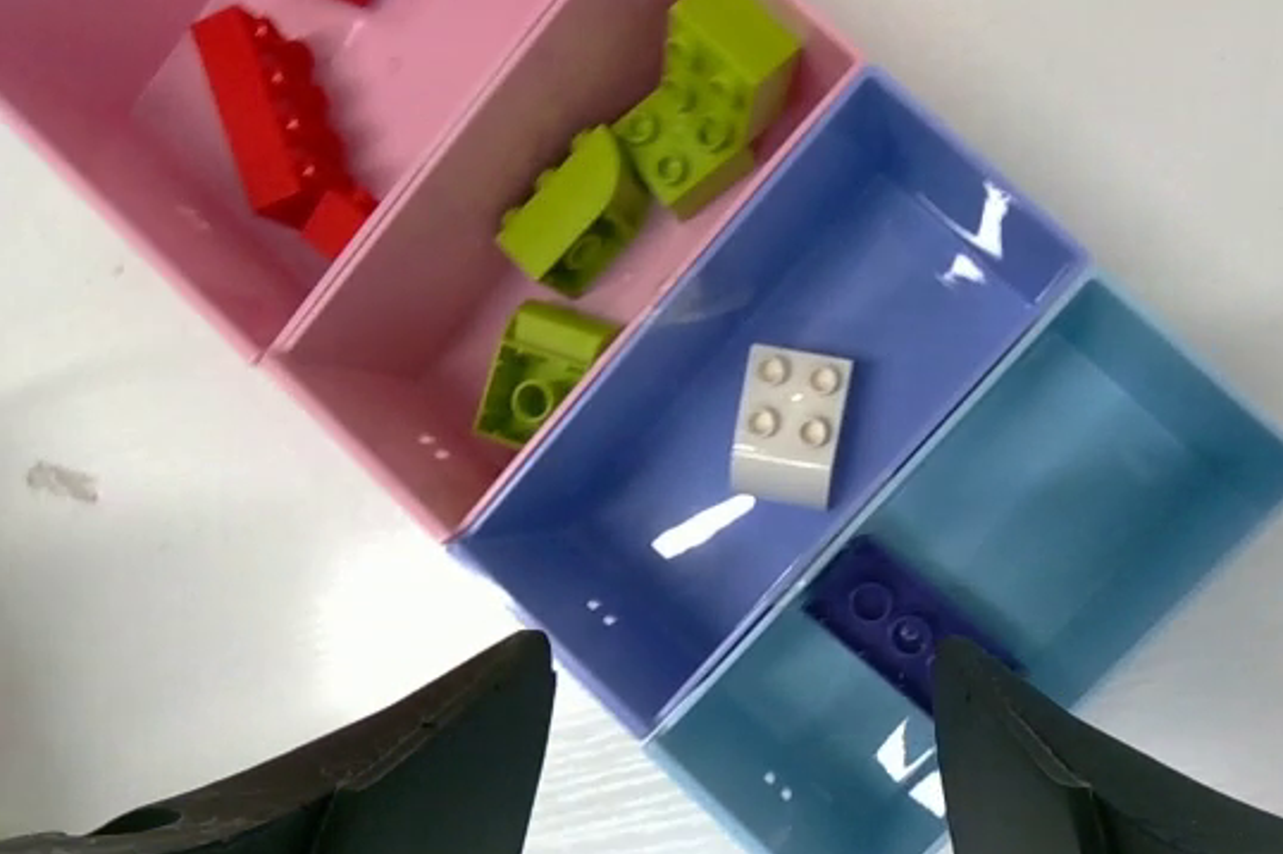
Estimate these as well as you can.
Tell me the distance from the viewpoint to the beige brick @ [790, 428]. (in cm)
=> 28.9
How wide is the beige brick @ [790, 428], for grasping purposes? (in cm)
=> 3.1
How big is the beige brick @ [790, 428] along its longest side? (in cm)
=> 4.8
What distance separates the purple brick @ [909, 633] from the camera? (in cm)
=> 29.7
